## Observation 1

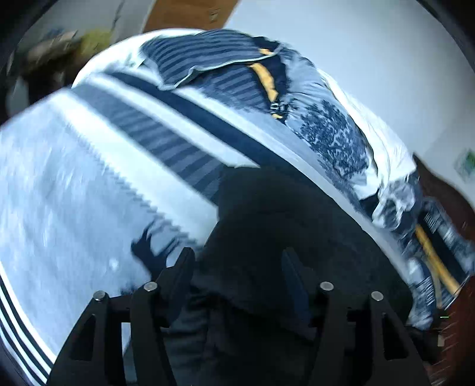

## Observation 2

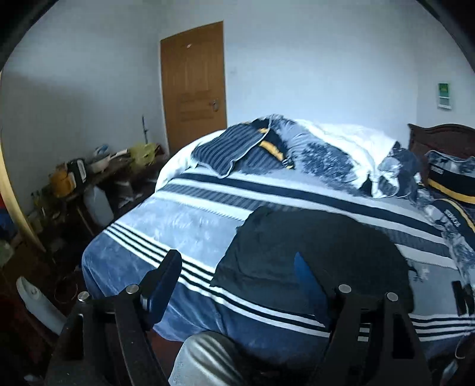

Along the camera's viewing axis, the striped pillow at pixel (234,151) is 41 inches out.
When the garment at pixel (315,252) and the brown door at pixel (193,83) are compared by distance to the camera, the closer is the garment.
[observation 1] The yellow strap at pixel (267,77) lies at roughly 21 inches from the camera.
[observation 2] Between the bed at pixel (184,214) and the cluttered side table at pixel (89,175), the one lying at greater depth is the cluttered side table.
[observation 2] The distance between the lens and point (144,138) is 82 inches.
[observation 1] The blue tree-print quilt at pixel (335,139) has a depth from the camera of 23 inches.
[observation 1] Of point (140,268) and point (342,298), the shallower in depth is point (342,298).
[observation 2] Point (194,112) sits 86 inches from the camera.
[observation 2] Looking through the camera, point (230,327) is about 13 inches away.
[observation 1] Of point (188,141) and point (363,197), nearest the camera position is point (188,141).
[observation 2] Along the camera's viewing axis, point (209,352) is 10 inches out.
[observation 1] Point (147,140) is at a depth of 11 inches.
